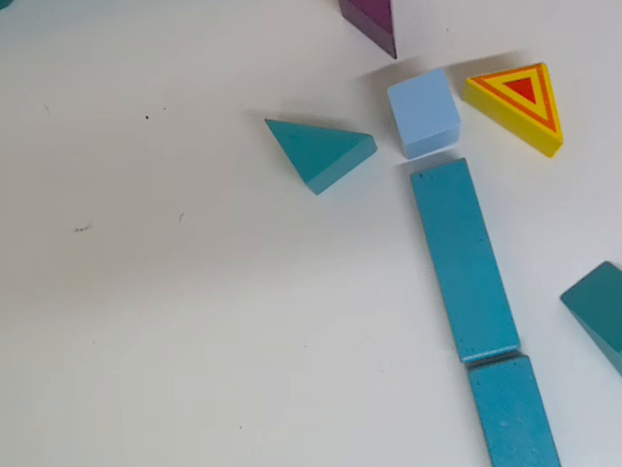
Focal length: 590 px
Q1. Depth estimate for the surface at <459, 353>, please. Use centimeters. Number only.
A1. 28.4

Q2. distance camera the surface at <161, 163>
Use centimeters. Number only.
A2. 34.4

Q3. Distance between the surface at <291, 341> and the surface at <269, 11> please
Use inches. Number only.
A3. 7.0

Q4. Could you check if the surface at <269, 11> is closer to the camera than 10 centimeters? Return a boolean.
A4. false

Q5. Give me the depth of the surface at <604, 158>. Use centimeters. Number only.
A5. 29.4

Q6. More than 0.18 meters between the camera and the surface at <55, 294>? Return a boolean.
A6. true

